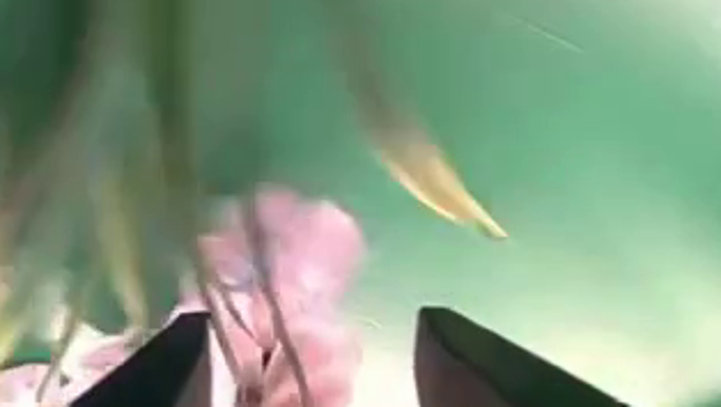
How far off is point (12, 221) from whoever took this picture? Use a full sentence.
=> In this image, the depth of point (12, 221) is roughly 151 millimeters.
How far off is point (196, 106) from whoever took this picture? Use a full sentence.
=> In this image, the depth of point (196, 106) is roughly 150 millimeters.
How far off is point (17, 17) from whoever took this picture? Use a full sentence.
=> In this image, the depth of point (17, 17) is roughly 120 millimeters.
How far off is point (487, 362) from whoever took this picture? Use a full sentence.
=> In this image, the depth of point (487, 362) is roughly 87 millimeters.
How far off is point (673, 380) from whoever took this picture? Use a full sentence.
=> In this image, the depth of point (673, 380) is roughly 371 millimeters.
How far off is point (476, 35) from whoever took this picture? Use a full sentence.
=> In this image, the depth of point (476, 35) is roughly 163 millimeters.
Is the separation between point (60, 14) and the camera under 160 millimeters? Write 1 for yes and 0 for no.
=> 1
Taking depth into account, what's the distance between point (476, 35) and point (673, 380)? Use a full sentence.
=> The actual distance between point (476, 35) and point (673, 380) is close to 267 millimeters.
